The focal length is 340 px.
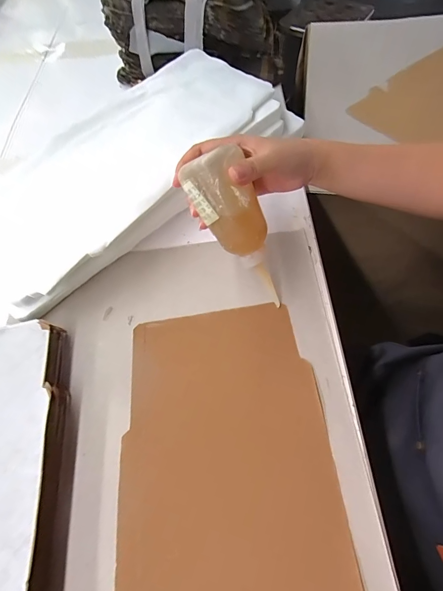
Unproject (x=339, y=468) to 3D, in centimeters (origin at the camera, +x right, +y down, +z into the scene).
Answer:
(10.7, 15.4, 29.9)

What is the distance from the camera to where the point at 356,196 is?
0.39 meters

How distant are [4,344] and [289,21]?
4.713ft

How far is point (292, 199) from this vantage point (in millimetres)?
439

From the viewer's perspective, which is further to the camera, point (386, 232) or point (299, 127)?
point (386, 232)

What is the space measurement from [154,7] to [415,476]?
716mm

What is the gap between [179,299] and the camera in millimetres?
404

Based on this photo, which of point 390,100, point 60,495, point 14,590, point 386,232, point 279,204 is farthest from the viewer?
point 390,100

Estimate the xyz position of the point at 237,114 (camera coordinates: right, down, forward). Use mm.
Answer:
(25, -256, 469)

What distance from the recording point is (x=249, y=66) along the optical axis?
1.827 ft

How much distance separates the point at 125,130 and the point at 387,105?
501mm

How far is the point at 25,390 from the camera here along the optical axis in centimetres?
34.2

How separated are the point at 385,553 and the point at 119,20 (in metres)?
0.75

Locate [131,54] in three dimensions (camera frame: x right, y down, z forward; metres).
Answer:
(-0.147, -0.399, 0.562)

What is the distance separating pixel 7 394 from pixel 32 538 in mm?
126

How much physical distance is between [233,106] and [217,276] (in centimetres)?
26.0

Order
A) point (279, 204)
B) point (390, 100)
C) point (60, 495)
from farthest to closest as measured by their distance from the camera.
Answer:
point (390, 100) → point (279, 204) → point (60, 495)

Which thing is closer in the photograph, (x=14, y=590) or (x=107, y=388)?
(x=14, y=590)

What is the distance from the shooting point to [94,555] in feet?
0.99

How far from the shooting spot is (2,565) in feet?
0.91

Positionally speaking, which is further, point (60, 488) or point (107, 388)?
point (107, 388)

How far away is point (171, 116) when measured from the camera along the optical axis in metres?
0.47

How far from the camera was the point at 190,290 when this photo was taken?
407mm
